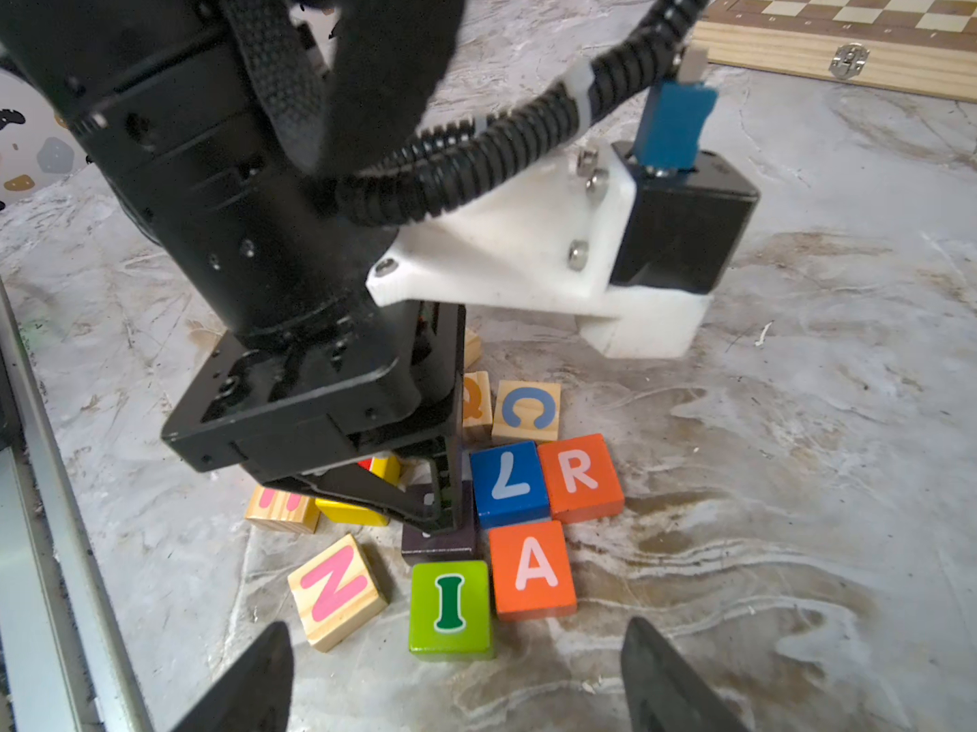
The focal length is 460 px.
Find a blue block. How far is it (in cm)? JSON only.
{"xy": [511, 494], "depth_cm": 19.1}
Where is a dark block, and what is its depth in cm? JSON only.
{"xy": [424, 548], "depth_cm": 18.6}
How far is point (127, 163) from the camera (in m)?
0.091
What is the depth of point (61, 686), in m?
0.190
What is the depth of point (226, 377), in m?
0.116
